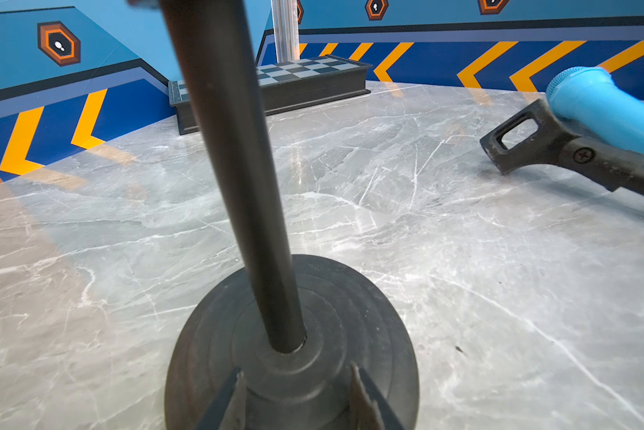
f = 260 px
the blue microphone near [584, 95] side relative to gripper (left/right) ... right
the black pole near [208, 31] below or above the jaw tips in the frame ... above
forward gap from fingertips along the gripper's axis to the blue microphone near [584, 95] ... 24.2 centimeters
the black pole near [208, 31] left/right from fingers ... left 1.5 centimeters
